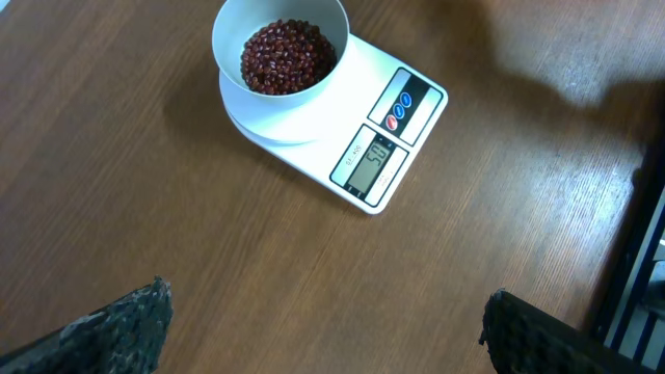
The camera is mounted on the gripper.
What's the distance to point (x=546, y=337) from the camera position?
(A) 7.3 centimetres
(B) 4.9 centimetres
(A)
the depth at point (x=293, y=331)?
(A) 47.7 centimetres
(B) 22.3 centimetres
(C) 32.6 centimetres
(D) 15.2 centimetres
(C)
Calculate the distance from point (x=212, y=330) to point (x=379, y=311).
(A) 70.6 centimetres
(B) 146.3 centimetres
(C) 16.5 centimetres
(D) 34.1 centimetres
(C)
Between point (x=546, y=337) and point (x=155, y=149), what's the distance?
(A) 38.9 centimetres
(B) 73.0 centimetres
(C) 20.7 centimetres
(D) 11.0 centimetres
(A)
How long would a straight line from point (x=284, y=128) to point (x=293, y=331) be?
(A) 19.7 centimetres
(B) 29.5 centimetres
(A)
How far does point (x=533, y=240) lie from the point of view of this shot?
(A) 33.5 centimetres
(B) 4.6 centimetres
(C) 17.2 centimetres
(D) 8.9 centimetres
(A)
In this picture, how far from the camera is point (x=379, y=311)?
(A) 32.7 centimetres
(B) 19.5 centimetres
(A)
